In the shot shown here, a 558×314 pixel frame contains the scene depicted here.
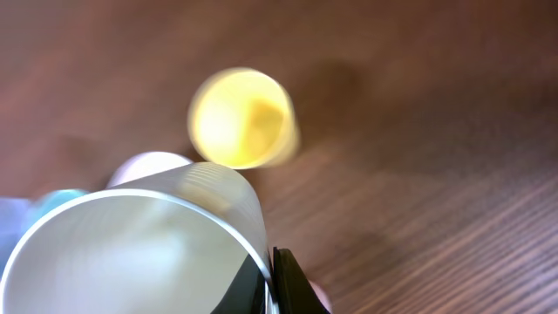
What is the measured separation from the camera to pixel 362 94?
0.275 metres

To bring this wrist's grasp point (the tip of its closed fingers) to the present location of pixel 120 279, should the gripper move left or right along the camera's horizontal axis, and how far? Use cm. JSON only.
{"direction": "left", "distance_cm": 6.5}

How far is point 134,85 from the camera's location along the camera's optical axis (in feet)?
1.167

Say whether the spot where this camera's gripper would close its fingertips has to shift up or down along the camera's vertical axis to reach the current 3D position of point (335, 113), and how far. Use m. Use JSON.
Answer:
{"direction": "up", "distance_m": 0.076}

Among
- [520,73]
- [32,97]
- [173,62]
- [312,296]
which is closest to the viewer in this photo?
[312,296]

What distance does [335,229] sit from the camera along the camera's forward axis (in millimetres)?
265

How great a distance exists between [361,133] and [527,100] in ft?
0.449

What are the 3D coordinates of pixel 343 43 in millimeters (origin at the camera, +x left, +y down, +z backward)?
(-68, -115, -287)

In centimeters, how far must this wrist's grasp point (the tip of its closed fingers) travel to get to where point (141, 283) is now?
6.9

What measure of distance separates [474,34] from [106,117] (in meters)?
0.417

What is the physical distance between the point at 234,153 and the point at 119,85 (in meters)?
0.206

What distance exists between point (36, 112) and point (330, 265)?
44.7cm

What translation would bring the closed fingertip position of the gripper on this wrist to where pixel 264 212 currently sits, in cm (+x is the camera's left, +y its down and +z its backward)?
(1.2, 2.2, -19.1)

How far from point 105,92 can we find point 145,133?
0.090m

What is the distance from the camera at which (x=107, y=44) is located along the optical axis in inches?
14.90

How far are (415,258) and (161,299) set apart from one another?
209 millimetres

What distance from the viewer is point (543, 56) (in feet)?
0.779

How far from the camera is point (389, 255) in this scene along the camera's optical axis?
249mm

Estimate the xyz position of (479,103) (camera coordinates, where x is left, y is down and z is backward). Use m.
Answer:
(-0.178, -0.046, -0.245)

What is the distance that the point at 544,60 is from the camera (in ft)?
0.777

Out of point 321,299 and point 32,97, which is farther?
point 32,97

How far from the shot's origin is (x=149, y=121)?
0.342m

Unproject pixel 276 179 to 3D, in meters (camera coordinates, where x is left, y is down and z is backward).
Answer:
(0.000, 0.024, -0.287)

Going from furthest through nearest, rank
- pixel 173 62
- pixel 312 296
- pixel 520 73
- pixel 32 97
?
pixel 32 97 → pixel 173 62 → pixel 520 73 → pixel 312 296

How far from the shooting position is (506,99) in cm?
24.0

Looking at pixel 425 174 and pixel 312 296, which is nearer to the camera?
pixel 312 296

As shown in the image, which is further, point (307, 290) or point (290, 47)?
point (290, 47)
